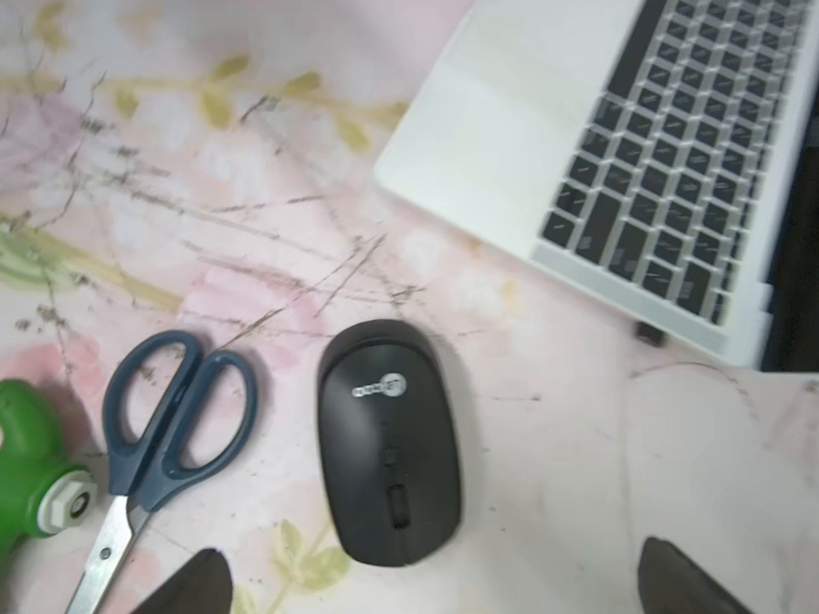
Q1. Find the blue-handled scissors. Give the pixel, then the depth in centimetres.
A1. [177, 403], 19.9 centimeters

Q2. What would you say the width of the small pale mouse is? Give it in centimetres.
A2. Not in this picture.

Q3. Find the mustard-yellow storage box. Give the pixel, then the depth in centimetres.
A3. No mustard-yellow storage box in this image.

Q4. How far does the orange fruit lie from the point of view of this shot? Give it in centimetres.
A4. Not in this picture.

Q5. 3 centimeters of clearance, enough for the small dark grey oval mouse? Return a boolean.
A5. False

